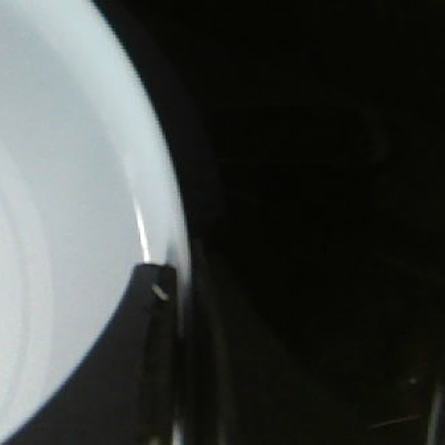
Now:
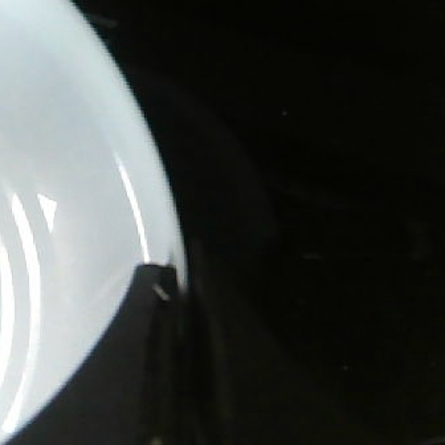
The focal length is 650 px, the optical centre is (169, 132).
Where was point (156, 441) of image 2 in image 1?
on the gripper
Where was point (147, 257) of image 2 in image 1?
moved
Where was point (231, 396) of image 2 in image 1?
on the gripper
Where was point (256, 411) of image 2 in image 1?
on the gripper
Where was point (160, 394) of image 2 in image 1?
on the gripper
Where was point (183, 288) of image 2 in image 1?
on the gripper
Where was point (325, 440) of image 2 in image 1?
on the gripper
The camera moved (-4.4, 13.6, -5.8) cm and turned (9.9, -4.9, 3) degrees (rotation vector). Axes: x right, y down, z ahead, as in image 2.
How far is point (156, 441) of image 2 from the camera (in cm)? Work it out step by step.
Match in image 1: it moves with the camera, so can't triangulate
Depth by eye ≈ 6.5 cm
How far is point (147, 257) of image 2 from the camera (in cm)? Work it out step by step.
Match in image 1: it moved, so can't triangulate
Depth by eye ≈ 12.4 cm
